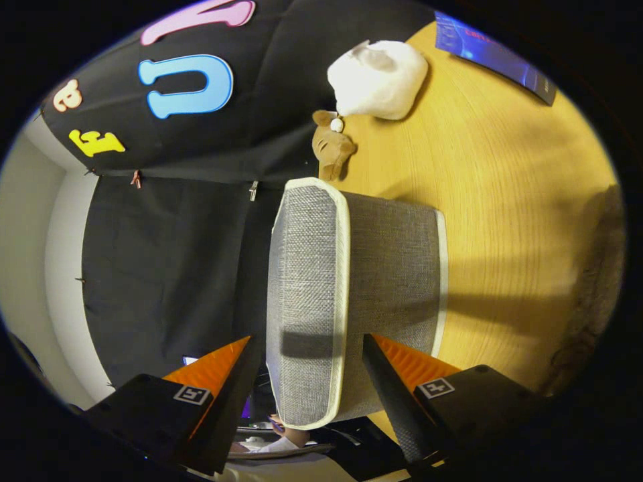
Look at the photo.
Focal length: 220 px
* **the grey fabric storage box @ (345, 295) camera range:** 137 millimetres
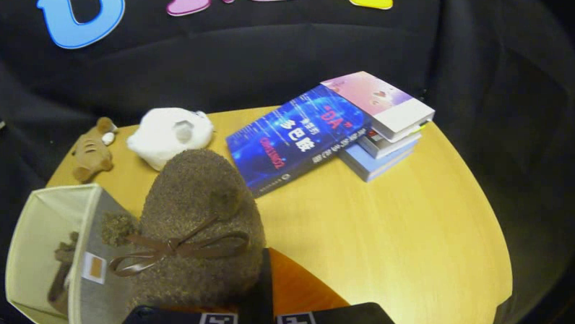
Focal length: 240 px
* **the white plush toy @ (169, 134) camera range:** 435 millimetres
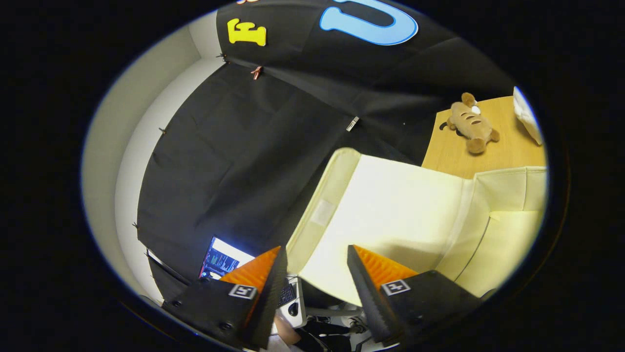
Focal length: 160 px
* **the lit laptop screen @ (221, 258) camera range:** 620 millimetres
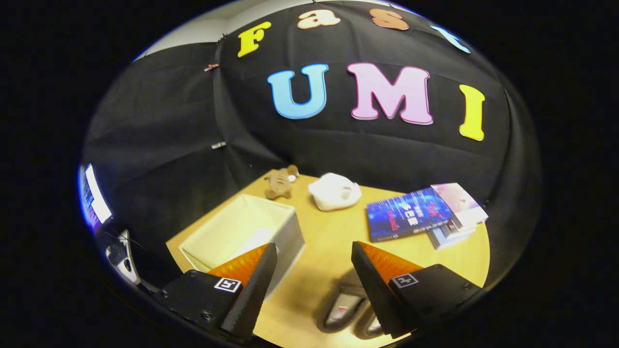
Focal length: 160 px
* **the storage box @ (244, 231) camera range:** 455 millimetres
